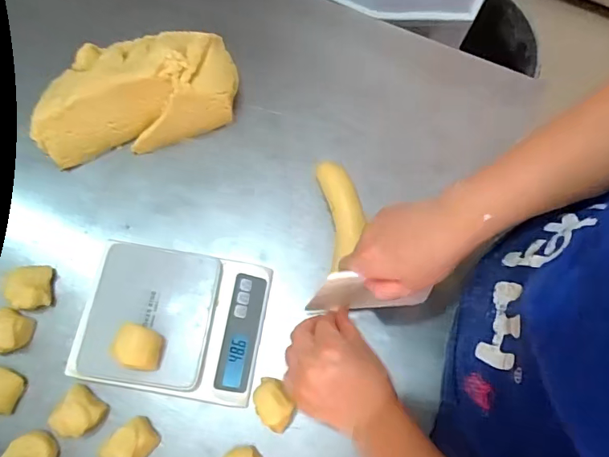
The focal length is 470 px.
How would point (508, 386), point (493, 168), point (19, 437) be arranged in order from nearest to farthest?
1. point (508, 386)
2. point (493, 168)
3. point (19, 437)

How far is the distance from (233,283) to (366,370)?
0.17 meters

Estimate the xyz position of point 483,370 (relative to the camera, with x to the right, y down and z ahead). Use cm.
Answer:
(13.8, 11.0, 36.2)

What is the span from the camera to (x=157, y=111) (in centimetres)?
56.8

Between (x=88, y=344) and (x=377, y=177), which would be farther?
(x=377, y=177)

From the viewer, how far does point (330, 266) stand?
54.5 cm

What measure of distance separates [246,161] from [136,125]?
0.14 metres

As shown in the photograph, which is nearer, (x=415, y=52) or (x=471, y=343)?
(x=471, y=343)

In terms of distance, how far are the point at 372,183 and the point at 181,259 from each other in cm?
23.8

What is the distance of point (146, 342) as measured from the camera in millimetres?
454

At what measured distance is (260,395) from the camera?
471 mm

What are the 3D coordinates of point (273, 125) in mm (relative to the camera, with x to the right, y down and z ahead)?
(-39, -131, 593)

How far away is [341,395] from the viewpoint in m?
0.42

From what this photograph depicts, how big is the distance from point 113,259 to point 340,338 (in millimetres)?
254

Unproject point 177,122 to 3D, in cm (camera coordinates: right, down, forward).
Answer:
(-15.1, -12.5, 55.3)

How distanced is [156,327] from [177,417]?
96mm

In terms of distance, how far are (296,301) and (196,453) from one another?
18.7 centimetres

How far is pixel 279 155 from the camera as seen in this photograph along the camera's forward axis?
57.7 centimetres

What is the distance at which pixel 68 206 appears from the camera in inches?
22.04

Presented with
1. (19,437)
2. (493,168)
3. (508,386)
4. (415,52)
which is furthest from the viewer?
(415,52)

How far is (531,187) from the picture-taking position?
1.162 feet

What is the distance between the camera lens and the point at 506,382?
0.34 meters

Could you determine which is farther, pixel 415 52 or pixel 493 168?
pixel 415 52
